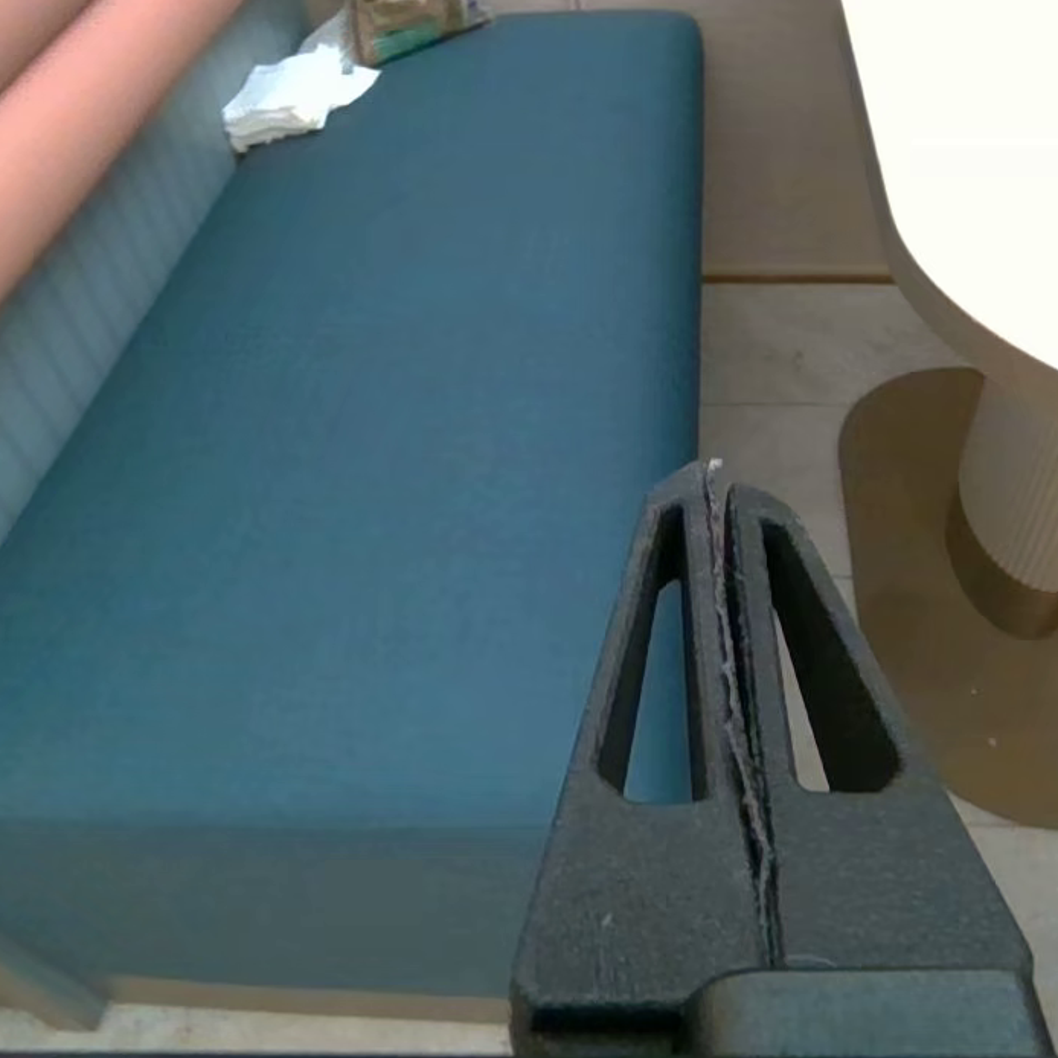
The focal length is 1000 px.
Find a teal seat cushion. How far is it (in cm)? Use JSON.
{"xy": [327, 485], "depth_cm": 70.3}
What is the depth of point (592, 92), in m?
1.125
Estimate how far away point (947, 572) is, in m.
1.236
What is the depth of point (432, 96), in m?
1.131
